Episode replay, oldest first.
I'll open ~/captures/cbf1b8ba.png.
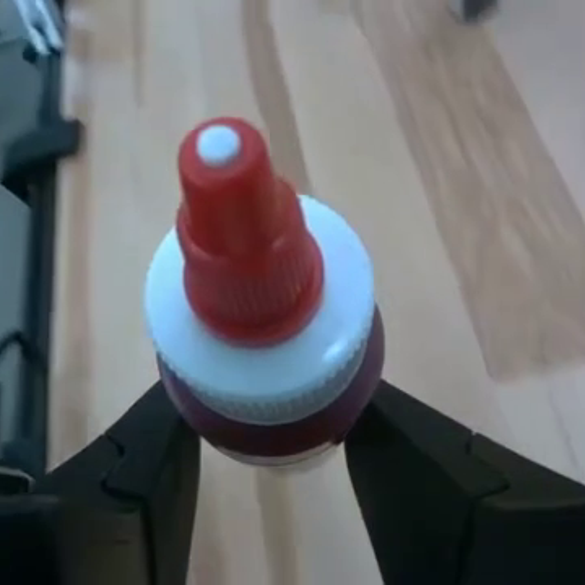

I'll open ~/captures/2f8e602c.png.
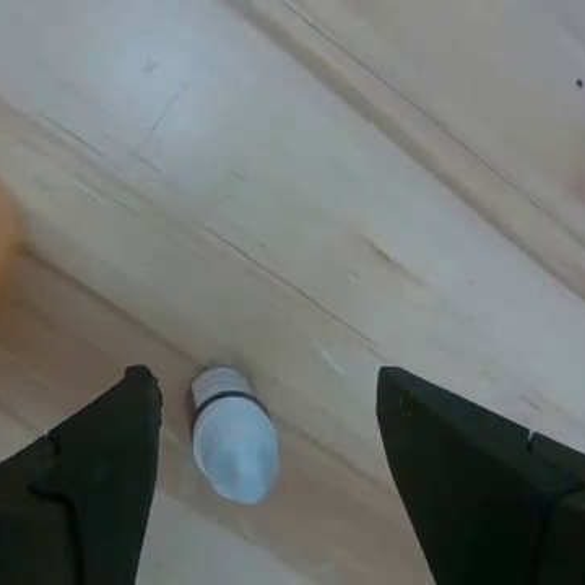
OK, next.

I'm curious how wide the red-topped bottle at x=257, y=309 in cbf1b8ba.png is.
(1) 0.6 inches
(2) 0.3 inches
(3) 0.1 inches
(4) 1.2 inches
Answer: 4
